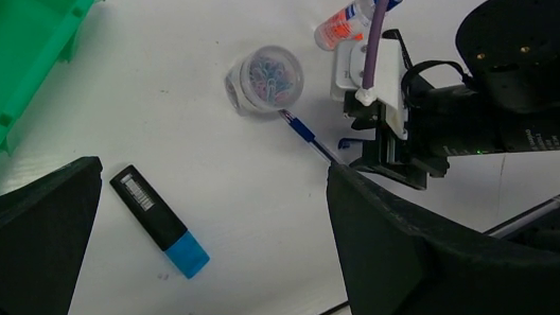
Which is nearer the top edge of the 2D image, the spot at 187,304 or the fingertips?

The fingertips are nearer the top of the 2D image than the spot at 187,304.

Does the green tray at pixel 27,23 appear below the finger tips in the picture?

No.

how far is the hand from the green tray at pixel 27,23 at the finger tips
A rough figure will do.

Around 27 cm, I'd say.

